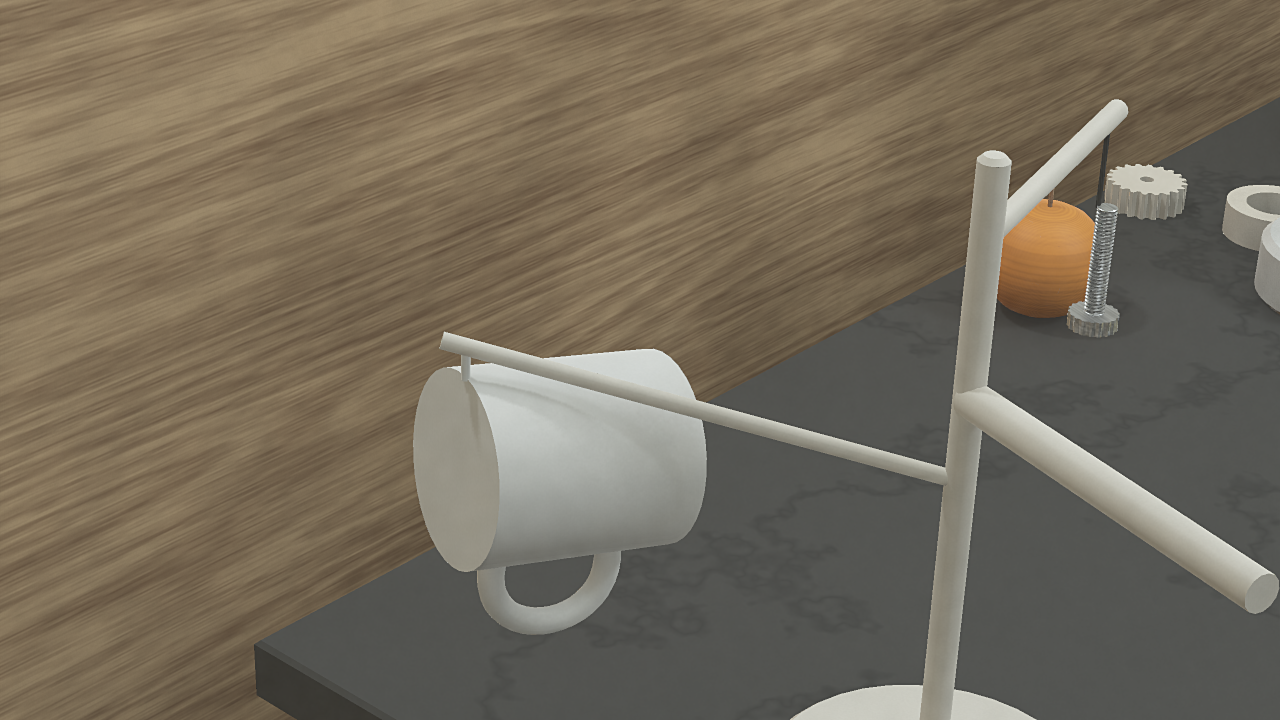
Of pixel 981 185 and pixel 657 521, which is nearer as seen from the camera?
pixel 981 185

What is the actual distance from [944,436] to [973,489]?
1.062 feet

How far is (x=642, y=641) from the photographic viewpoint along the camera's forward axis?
38.87 inches

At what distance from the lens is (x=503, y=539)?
0.808m

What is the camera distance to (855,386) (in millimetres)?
1193

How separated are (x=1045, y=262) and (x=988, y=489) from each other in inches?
6.78

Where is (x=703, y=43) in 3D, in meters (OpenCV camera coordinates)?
(0.037, -0.182, 1.383)

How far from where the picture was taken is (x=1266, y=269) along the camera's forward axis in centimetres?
128.1

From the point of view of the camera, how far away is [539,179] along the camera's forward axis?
1310 mm

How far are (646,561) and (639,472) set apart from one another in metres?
0.224

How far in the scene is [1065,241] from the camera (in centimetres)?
123.2

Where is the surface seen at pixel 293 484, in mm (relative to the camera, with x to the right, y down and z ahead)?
(-178, 64, 1239)

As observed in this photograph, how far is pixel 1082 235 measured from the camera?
1237mm

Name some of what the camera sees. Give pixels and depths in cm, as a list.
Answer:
- gear (1146, 191): 138.4 cm
- mug (554, 475): 80.8 cm

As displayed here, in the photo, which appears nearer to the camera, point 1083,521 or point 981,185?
point 981,185

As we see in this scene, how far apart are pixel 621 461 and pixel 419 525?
0.525 m

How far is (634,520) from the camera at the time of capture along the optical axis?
0.832 meters

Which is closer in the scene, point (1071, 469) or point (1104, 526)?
point (1071, 469)
